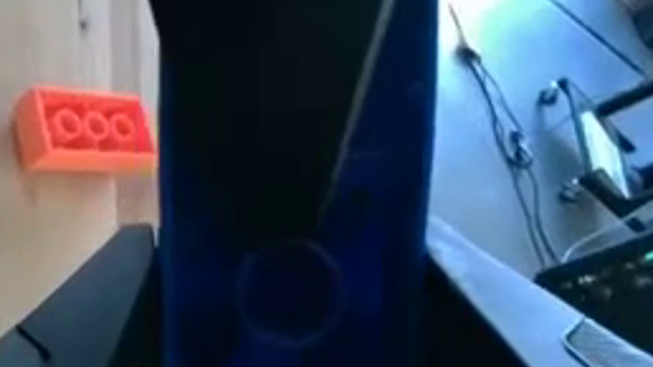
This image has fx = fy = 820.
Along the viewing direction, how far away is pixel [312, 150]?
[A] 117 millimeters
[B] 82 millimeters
B
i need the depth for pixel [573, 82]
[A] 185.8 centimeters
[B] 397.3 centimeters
B
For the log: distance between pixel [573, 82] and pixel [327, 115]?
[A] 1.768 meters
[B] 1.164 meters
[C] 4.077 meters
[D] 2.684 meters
C
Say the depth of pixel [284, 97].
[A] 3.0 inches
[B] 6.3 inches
A
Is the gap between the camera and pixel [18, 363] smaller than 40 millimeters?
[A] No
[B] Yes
A
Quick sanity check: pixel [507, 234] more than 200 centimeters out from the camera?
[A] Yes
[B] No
A
